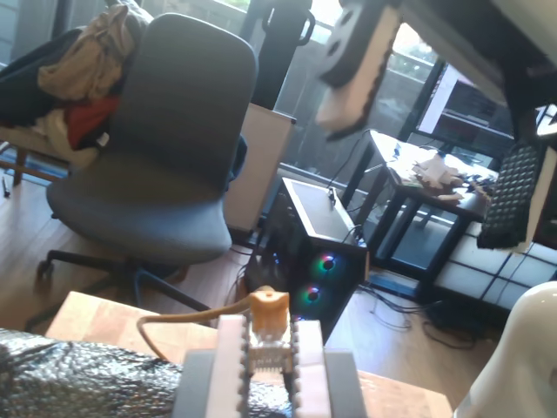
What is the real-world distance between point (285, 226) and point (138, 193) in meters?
0.548

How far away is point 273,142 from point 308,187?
1.026 ft

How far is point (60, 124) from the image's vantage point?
162.4cm

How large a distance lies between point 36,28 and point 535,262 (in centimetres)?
233.6

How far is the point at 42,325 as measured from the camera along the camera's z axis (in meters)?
1.483

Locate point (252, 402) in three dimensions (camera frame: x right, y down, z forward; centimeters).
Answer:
(-2.7, 19.2, 54.2)

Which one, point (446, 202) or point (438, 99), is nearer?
point (446, 202)

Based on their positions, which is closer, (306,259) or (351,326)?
(306,259)

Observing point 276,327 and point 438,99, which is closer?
point 276,327

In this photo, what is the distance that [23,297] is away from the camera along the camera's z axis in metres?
1.597

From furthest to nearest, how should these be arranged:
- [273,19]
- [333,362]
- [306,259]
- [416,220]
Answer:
[416,220] → [273,19] → [306,259] → [333,362]

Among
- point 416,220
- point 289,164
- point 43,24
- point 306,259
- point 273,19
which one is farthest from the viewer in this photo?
point 289,164

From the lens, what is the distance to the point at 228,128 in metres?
1.559

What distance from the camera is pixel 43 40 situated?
213.0 centimetres

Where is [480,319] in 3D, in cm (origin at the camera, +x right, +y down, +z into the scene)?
(94.4, 49.7, 251.0)

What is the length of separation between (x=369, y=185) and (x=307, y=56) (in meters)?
0.793

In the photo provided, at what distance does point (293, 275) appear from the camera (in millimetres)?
1661

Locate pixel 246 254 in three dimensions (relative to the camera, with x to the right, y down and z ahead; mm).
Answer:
(-140, 178, 2267)

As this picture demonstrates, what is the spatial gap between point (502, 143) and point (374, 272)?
0.841 meters

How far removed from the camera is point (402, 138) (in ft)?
7.516

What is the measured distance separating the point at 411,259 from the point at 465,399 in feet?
6.866

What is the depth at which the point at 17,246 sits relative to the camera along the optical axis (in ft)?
5.868

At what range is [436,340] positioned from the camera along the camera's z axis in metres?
2.258
